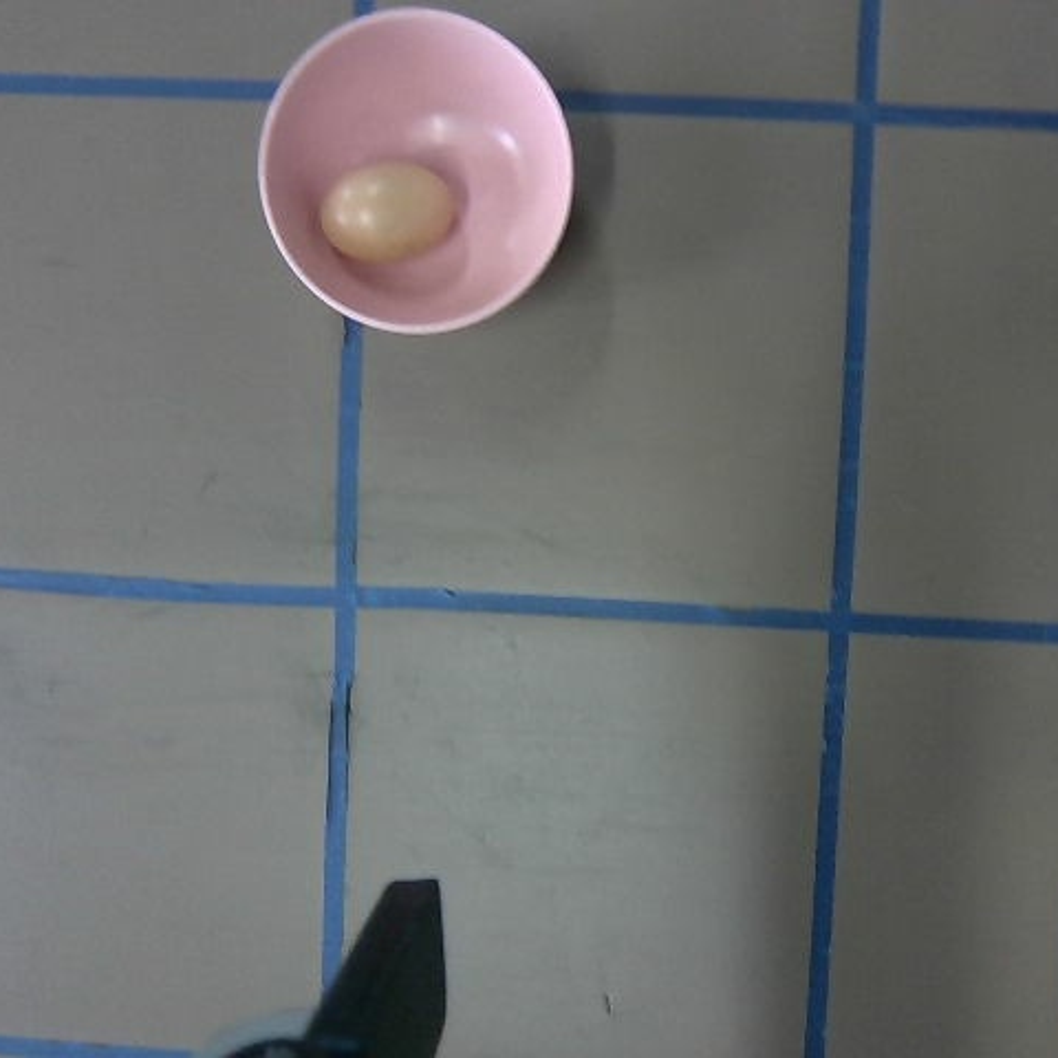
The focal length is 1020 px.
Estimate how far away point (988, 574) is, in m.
0.49
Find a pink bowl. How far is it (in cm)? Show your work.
Location: (426, 87)
Endpoints: (258, 170), (571, 170)
Apparent size = 571 - 258 = 313 px
Real size ≈ 13.5 cm
Depth = focal length * real size / apparent size = 1020 * 13.5 / 313 = 44.0 cm
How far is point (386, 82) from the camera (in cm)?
45.7
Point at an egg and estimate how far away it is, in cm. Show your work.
Location: (386, 210)
Endpoints: (320, 211), (455, 211)
Apparent size = 455 - 320 = 135 px
Real size ≈ 6.0 cm
Depth = focal length * real size / apparent size = 1020 * 6.0 / 135 = 45.3 cm
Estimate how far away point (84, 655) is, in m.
0.51
